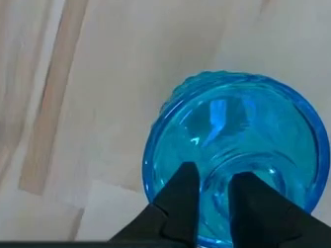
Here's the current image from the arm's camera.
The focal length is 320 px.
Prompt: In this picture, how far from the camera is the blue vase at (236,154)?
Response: around 101 mm

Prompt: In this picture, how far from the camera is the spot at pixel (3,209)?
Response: around 213 mm

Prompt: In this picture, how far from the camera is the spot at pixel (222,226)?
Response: around 101 mm

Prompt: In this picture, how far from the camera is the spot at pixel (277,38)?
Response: around 182 mm

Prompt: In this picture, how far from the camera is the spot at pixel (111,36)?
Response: around 185 mm

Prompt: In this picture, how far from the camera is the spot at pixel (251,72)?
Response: around 188 mm

